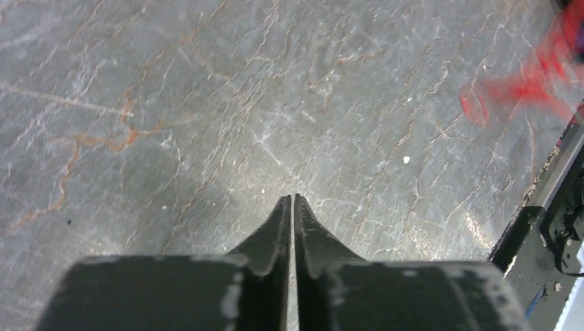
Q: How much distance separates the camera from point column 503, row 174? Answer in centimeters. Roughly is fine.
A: 33
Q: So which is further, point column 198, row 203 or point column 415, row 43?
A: point column 415, row 43
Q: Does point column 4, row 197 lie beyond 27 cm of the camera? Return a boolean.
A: false
